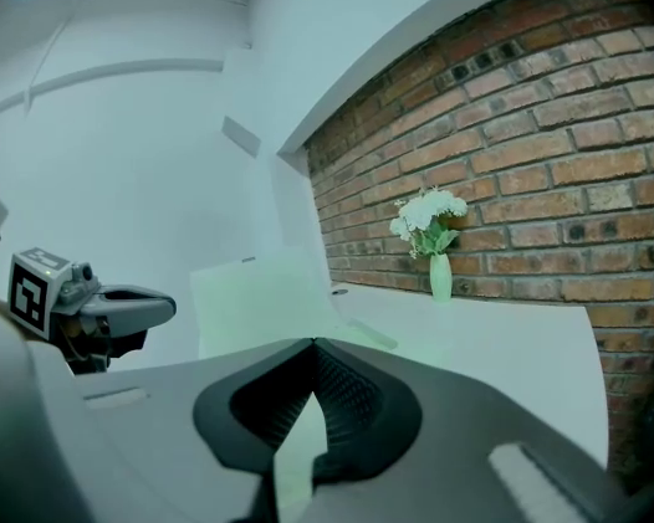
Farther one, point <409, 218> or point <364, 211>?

Point <364, 211>

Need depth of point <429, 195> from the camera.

37.7 centimeters

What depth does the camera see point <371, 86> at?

45.8 centimeters

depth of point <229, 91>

63.4 centimeters

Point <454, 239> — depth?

42.6 centimeters

